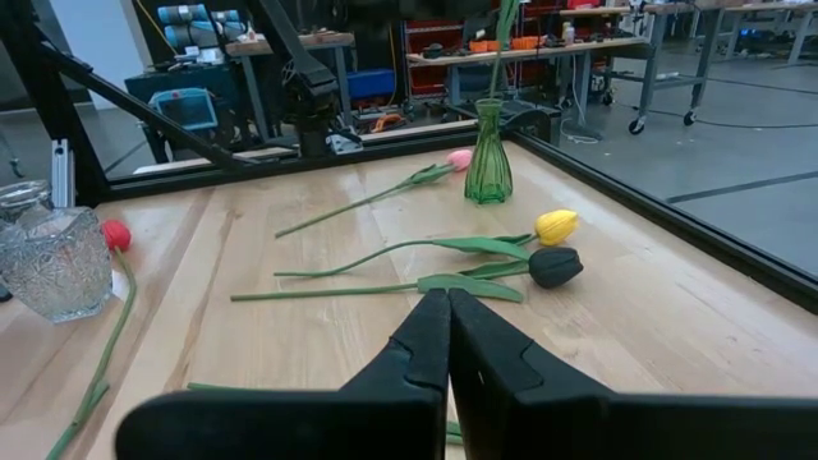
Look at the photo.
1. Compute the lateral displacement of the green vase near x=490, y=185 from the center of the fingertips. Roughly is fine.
Right 9 centimeters
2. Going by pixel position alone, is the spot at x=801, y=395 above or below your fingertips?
Below
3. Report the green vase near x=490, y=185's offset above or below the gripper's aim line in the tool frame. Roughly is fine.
Down 8 centimeters
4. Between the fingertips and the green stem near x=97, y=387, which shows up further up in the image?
The fingertips
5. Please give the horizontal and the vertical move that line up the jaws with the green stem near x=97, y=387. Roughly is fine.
Left 25 centimeters, down 17 centimeters
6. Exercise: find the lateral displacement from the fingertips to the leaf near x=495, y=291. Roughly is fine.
Right 6 centimeters
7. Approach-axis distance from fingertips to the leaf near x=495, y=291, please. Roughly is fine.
About 23 centimeters
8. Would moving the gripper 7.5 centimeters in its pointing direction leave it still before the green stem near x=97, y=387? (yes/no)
Yes
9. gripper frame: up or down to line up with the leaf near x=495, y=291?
Down
